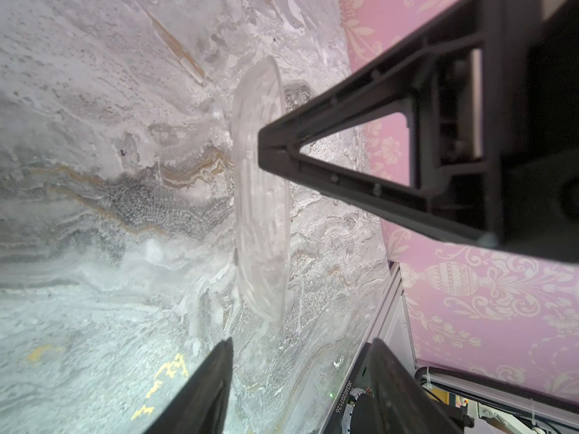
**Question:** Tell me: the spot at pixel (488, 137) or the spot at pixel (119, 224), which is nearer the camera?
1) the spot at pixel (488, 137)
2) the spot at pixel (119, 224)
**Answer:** 1

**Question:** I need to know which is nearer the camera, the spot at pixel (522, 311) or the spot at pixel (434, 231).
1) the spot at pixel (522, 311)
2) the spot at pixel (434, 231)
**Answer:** 2

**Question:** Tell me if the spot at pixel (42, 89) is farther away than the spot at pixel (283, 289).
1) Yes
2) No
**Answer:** 2

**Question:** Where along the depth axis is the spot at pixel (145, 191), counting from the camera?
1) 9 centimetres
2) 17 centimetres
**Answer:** 2

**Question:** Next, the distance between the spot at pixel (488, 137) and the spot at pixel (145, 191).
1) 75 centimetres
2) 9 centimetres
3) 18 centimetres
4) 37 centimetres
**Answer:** 3

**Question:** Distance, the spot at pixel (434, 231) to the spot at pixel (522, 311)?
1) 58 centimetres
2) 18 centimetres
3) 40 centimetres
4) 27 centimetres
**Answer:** 1

